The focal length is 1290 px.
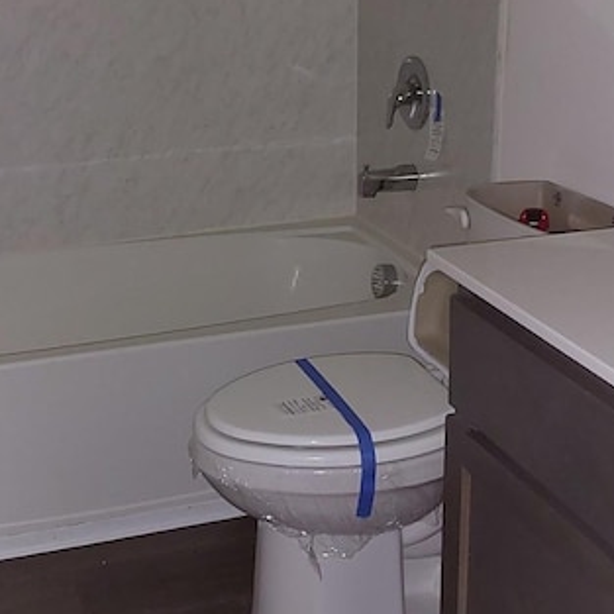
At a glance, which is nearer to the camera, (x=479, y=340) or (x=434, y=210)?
(x=479, y=340)

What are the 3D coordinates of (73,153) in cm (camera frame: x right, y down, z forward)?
(-57, -37, 309)

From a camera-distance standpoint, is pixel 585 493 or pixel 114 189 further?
pixel 114 189

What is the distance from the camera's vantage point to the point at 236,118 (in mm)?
3215

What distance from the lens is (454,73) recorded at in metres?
2.72

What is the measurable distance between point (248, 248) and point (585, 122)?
1.20 metres

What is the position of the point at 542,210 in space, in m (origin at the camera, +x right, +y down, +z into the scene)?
(0.43, -0.18, 2.35)

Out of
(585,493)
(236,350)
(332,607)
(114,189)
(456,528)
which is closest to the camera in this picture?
(585,493)

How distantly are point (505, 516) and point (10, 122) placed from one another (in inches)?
73.7

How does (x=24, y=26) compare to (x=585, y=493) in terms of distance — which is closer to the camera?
(x=585, y=493)

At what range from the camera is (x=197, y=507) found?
269 centimetres

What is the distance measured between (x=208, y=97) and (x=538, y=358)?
1913 millimetres

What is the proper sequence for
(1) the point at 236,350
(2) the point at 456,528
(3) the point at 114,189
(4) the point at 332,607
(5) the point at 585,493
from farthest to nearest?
(3) the point at 114,189 > (1) the point at 236,350 > (4) the point at 332,607 > (2) the point at 456,528 > (5) the point at 585,493

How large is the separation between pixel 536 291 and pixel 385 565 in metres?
0.88

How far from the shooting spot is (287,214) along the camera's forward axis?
3.35m

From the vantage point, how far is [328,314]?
8.98 feet

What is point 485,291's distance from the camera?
1502 mm

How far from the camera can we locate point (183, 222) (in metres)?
3.25

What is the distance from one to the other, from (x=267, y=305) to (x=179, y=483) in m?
0.76

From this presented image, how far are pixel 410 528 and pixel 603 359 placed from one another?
1.08 meters

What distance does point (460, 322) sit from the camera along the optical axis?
158 centimetres

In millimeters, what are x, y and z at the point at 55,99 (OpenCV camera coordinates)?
(-599, -496, 3030)

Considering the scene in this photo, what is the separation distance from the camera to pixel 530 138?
2466 mm
